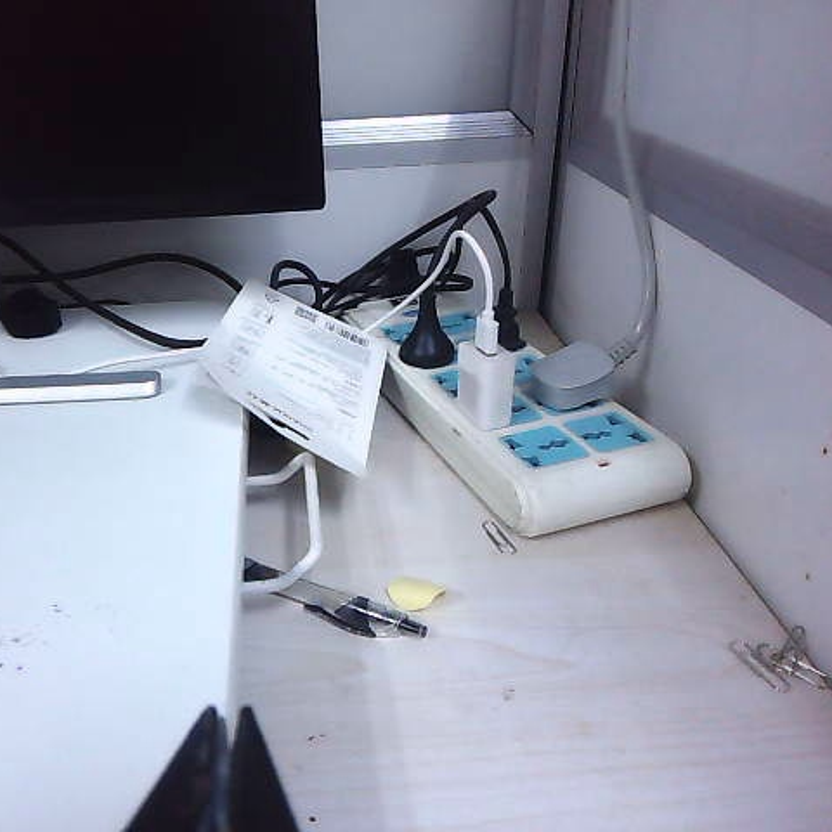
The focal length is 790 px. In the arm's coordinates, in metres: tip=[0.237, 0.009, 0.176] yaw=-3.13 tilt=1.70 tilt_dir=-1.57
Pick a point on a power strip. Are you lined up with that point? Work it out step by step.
Power strip: pixel (560, 468)
Where the gripper would land, going straight down: below the image
Error right in the image ≈ 0.124 m
Error up in the image ≈ 0.275 m
Image right, in the arm's axes = (cos(yaw), sin(yaw)) = (cos(-3.13), sin(-3.13)) = (-1.000, -0.012)
Image up, in the arm's axes = (-sin(yaw), cos(yaw)) = (0.012, -1.000)
Move = error right × image right + error up × image up = 0.124 × (-1.000, -0.012) + 0.275 × (0.012, -1.000) = (-0.121, -0.276) m
Target = tip + move = (0.237, 0.009) + (-0.121, -0.276) = (0.116, -0.267) m
Length of the move = √((-0.121)² + (-0.276)²) = 0.301 m
Lined up (within 0.02 m)? 0.301 ≥ 0.02, so no
